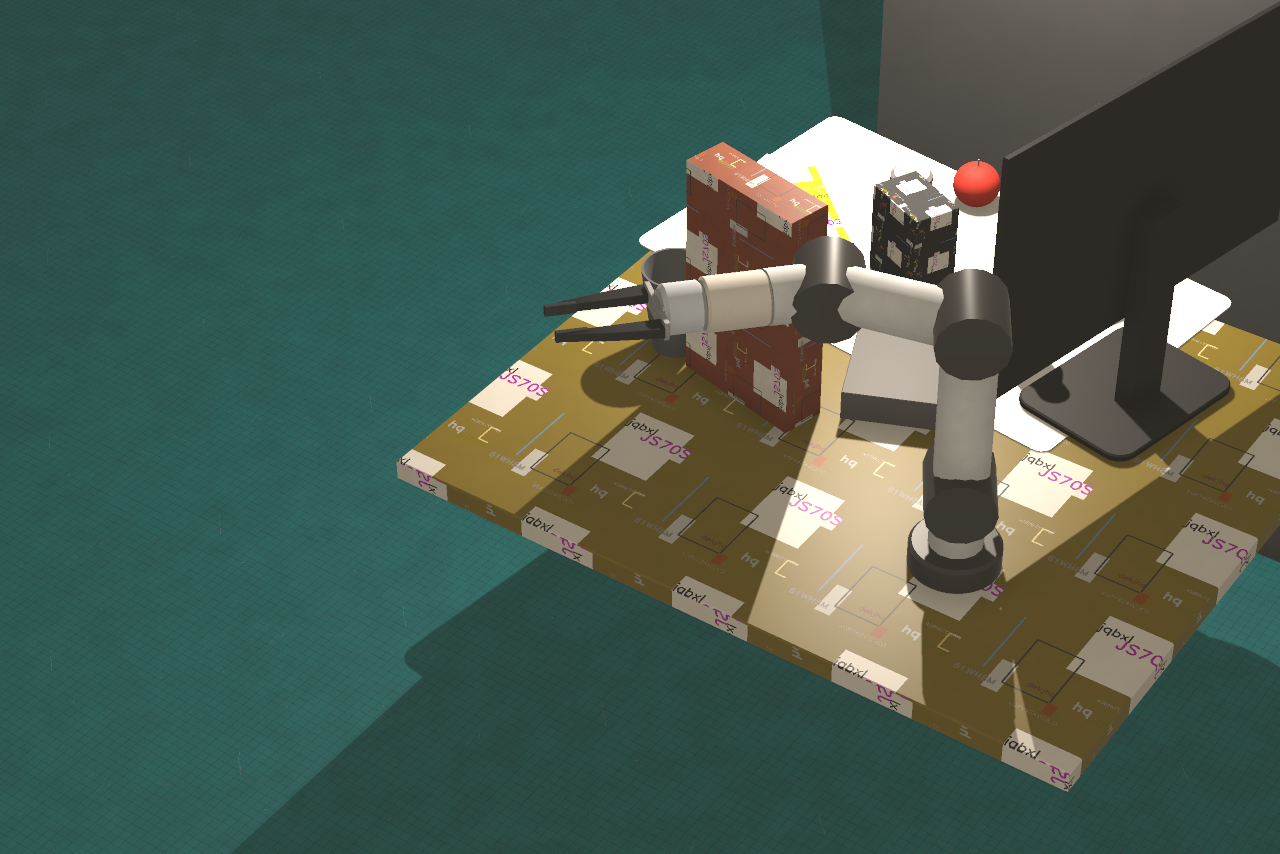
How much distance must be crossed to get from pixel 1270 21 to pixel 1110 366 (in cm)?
46.4

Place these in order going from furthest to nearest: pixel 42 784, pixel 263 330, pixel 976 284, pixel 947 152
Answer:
pixel 263 330 > pixel 947 152 > pixel 42 784 > pixel 976 284

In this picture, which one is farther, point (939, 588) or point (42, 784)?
point (42, 784)

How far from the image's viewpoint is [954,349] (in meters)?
2.819

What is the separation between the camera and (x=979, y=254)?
11.449 ft

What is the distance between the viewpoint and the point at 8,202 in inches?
186.49

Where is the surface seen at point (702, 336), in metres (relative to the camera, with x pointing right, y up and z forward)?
(0.075, 0.108, 3.290)

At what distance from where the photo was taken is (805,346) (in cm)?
318.6

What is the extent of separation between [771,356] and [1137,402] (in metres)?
0.445

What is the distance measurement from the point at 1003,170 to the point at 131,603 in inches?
63.90

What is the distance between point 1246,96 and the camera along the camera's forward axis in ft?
10.328

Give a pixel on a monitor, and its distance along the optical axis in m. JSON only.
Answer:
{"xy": [1136, 237], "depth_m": 3.117}

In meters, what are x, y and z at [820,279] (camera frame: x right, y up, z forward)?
(0.191, 0.156, 2.903)

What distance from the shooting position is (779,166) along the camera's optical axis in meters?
3.683

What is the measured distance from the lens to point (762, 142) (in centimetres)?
486.1

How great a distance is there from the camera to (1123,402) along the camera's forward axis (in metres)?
3.257

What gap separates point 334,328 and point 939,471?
171.2 cm

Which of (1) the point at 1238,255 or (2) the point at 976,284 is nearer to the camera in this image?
(2) the point at 976,284
